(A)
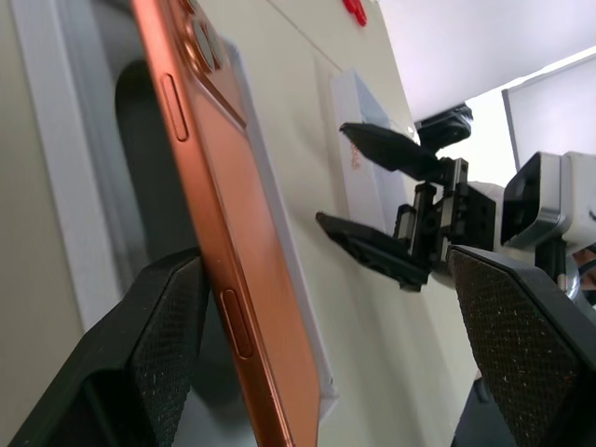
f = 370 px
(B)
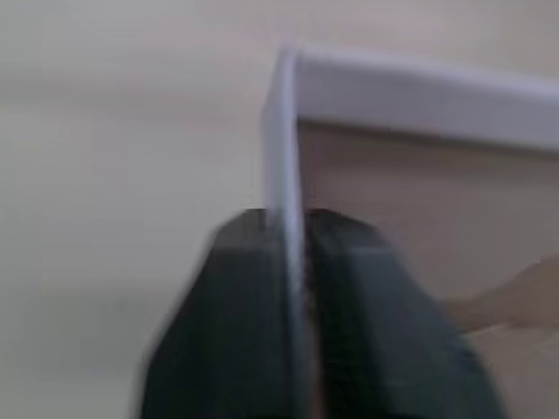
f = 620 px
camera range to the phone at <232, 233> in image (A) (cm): 9.0
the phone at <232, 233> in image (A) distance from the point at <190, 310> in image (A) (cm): 2.1
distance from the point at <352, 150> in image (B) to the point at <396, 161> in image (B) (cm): 0.9
